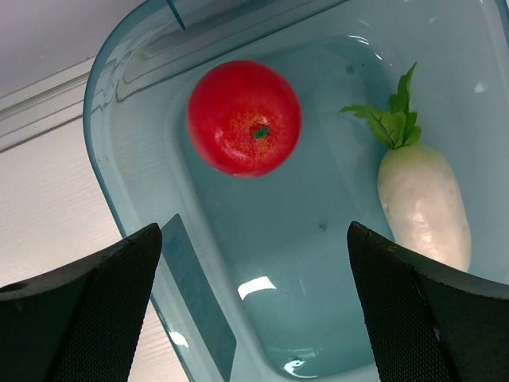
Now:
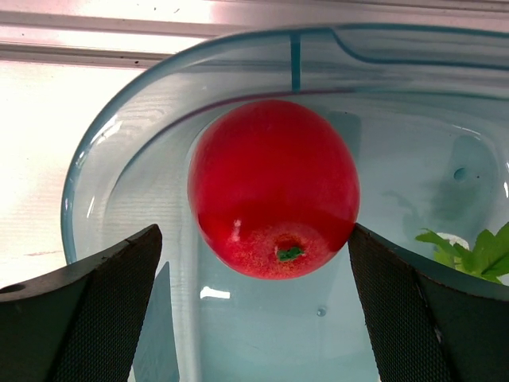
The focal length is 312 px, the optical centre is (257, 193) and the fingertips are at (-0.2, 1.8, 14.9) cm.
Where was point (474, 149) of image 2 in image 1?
[347, 48]
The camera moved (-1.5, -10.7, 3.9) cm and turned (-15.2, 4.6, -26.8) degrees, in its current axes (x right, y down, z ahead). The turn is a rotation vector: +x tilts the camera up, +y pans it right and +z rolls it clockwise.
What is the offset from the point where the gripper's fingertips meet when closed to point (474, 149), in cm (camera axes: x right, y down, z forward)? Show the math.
In image 1: (347, 48)
Lens distortion: small
Corrected for the turn = (347, 48) rotated by (15.2, -4.6, 26.8) degrees = (415, 3)
Disparity in y = 3 − 149 = -146 px
Pixels from centre = 3 − 193 = -190 px
Depth = (focal length × move down − pixels from centre × move ahead) / disparity = (312 × (-10.7) − (-190) × 3.9) / (-146) = (-3338.4 − (-741)) / (-146) = -2597.4 / (-146) = 17.8 cm
Right of the camera ≈ 12.6 cm
Down from the camera ≈ -2.6 cm
Offset = (right, down, depth) − fingertips = (12.6, -2.6, 17.8) − (-0.2, 1.8, 14.9) = (12.8, -4.4, 2.9) cm
Would closing now pinch that exact spot? no
